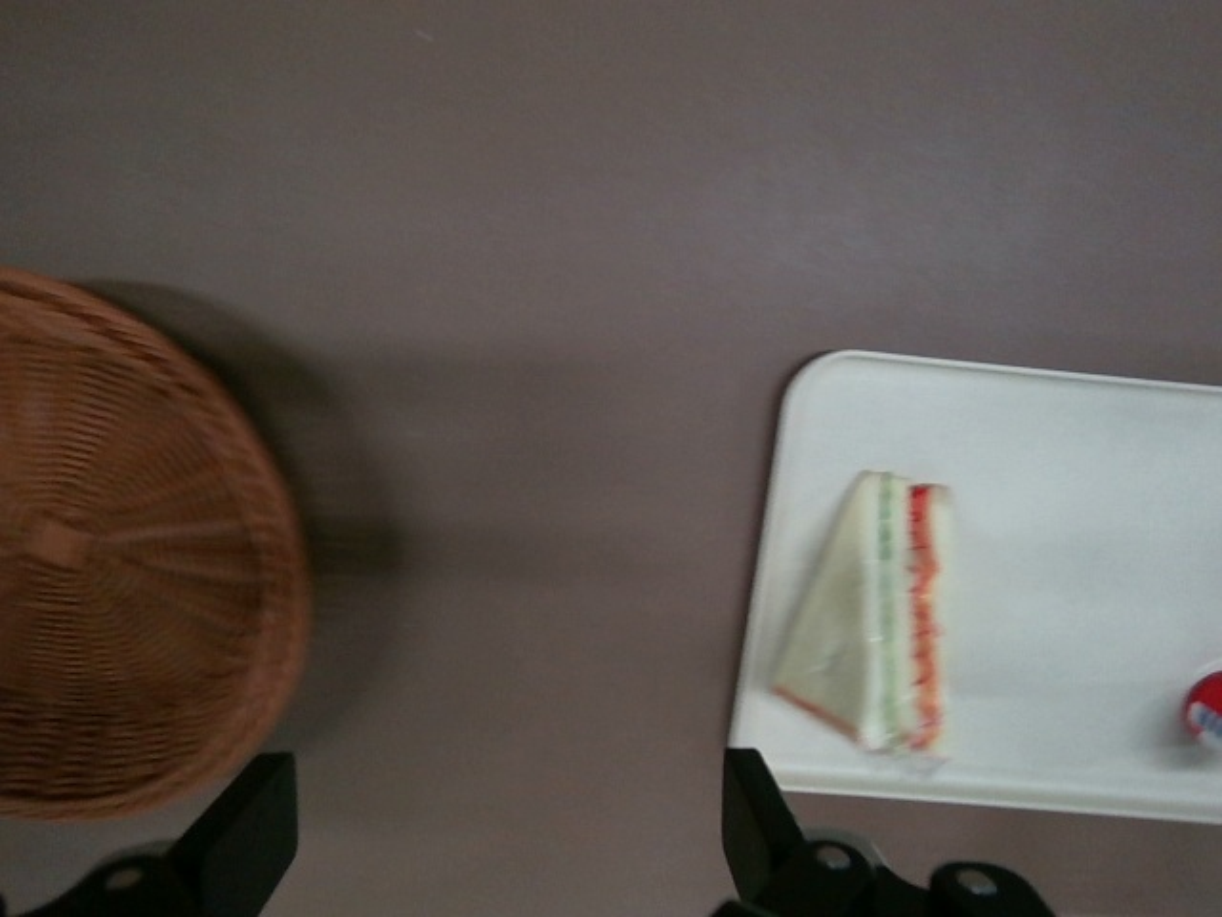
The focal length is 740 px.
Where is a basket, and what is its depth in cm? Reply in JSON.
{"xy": [115, 574], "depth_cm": 40.8}
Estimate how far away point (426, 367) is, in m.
0.397
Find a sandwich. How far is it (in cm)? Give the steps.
Pixel: (873, 612)
Opposite edges: (856, 742), (866, 473)
Span in pixels = sqrt((866 - 856)**2 + (742 - 473)**2) = 269 px
Real span ~ 14.4 cm
Depth = focal length * real span / span in pixels = 740 * 14.4 / 269 = 39.6 cm
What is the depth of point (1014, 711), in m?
0.441
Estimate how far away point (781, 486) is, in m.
0.410
